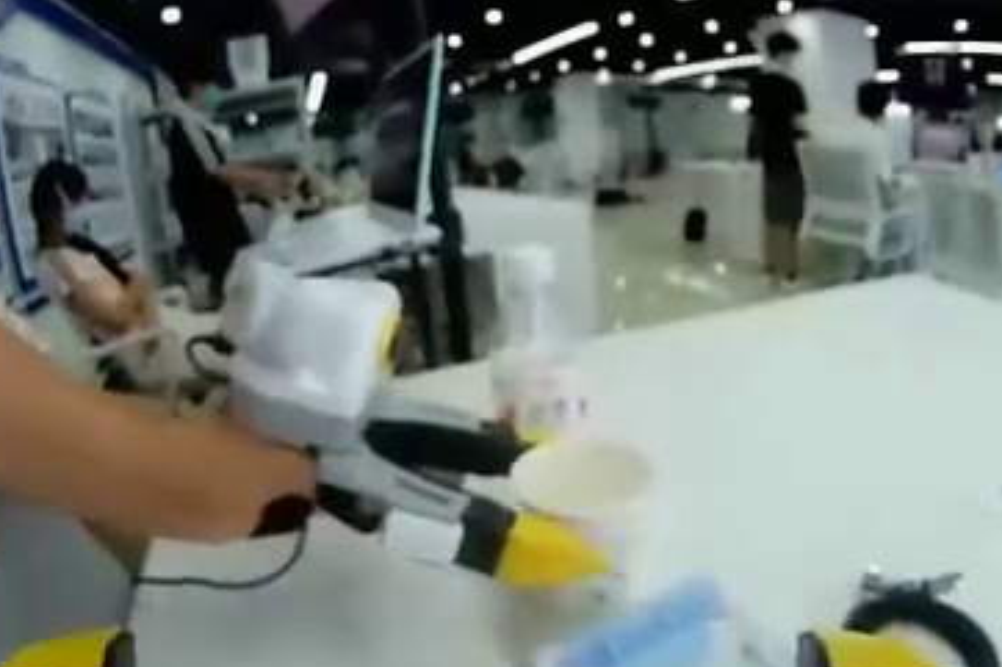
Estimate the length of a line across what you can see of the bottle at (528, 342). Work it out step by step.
Physical span ≈ 4.3 cm
Edge pixels: (498, 347), (569, 337)
Span in pixels = √((569 − 498)² + (347 − 337)²) = 72 px
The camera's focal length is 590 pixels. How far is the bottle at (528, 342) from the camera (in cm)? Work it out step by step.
Depth = focal length × physical span / span in pixels = 590 × 4.3 / 72 = 35.2 cm
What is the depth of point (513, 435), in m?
0.325
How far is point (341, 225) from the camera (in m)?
0.906
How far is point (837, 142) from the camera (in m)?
2.188
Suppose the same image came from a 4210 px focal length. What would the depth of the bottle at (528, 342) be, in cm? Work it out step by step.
Depth = focal length × physical span / span in pixels = 4210 × 4.3 / 72 = 251.4 cm
